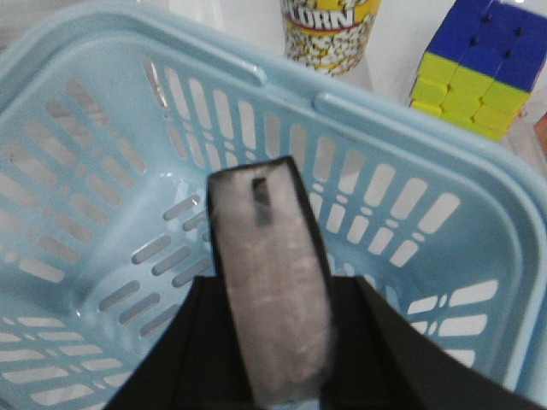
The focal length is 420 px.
camera depth of the spot at pixel x=239, y=219 ... 9.6 cm
deeper object, the spot at pixel x=354, y=316 vs the spot at pixel x=149, y=380 ... the spot at pixel x=354, y=316
distant one of the spot at pixel x=355, y=25, the spot at pixel x=434, y=283 ... the spot at pixel x=355, y=25
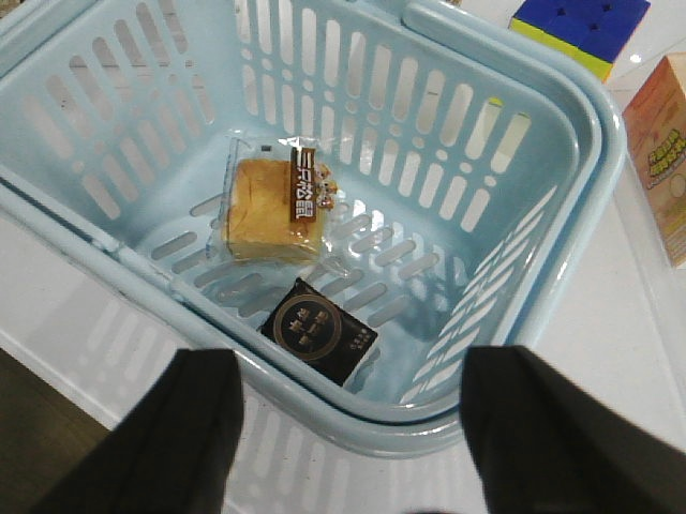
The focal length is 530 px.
camera depth of the spot at pixel x=271, y=209 ... 39.8 cm
deeper object, the spot at pixel x=364, y=88 vs the spot at pixel x=20, y=258 ... the spot at pixel x=20, y=258
distant one of the spot at pixel x=138, y=258, the spot at pixel x=581, y=291 ... the spot at pixel x=581, y=291
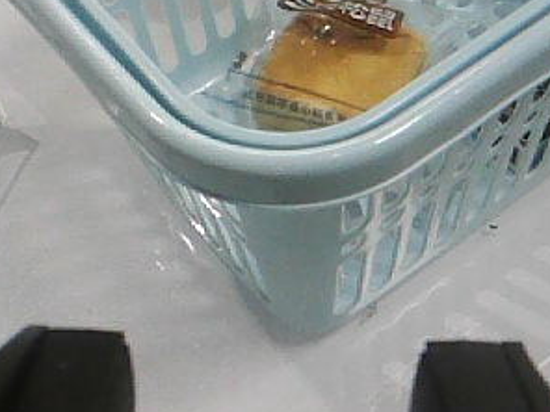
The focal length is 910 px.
camera depth of the spot at pixel x=472, y=307 ... 43.3 cm
distant one of the spot at pixel x=283, y=84, the spot at pixel x=426, y=188 ... the spot at pixel x=283, y=84
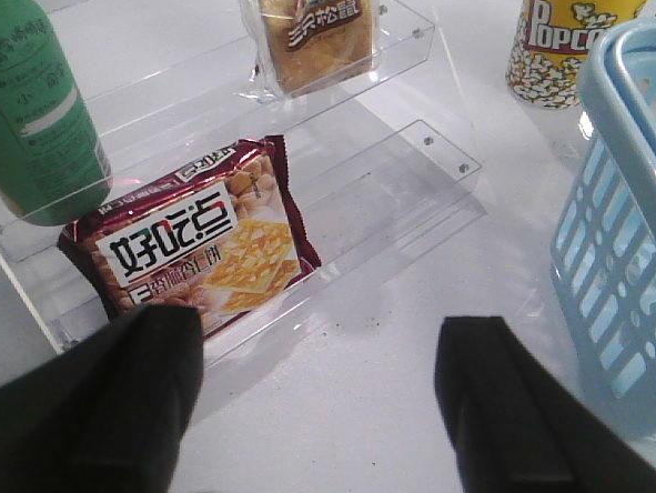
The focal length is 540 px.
camera depth of the spot at pixel x=259, y=264 ... 37.7 cm
distant one of the spot at pixel x=77, y=378, the spot at pixel x=143, y=277 ... the spot at pixel x=143, y=277
